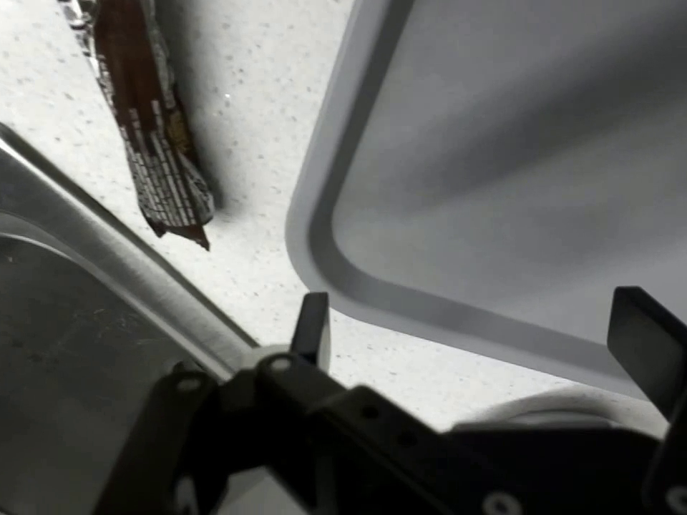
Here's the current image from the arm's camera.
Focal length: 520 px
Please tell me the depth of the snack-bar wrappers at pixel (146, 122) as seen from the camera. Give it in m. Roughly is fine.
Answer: 0.20 meters
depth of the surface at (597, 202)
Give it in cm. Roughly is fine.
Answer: 23 centimeters
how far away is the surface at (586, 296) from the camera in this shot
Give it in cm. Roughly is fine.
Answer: 27 centimeters
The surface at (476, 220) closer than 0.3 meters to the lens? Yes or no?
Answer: yes
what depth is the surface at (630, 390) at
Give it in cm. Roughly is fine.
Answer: 30 centimeters
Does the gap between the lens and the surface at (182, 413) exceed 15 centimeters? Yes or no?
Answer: no
